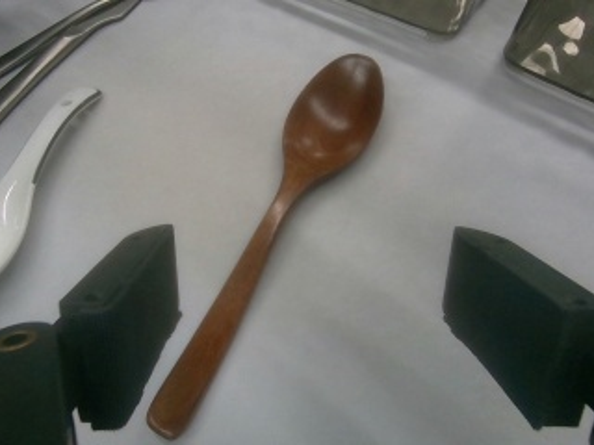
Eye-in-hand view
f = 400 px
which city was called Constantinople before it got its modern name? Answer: Istanbul was formerly called Constantinople.
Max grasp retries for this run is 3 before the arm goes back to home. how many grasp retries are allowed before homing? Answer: Up to 3 retries are allowed before the arm goes home.
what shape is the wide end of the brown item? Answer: The wide end is an elongated oval.
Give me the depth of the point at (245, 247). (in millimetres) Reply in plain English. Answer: The camera is separated from the point at (245, 247) by 169 mm.
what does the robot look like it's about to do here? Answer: It looks like the gripper is lining up to pick up the wooden spoon.
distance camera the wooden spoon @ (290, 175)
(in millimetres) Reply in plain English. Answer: The z-distance from the camera to the wooden spoon @ (290, 175) is 177 mm.
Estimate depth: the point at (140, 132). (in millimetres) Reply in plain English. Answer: The z-distance from the camera to the point at (140, 132) is 208 mm.
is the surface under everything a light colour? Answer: Yes, it's pale.
